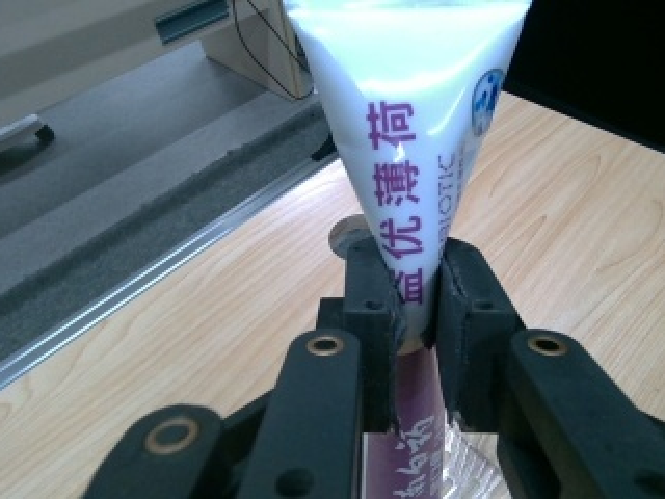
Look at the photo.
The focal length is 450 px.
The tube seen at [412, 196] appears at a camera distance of 0.081 metres.
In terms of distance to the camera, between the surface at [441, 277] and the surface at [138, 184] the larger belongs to the surface at [138, 184].
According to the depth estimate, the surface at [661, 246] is 0.316 metres from the camera.
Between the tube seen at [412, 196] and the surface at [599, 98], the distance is 1.376 metres.
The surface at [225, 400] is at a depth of 0.284 metres.
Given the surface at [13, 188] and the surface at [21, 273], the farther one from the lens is the surface at [13, 188].
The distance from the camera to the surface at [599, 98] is 1.183 metres.
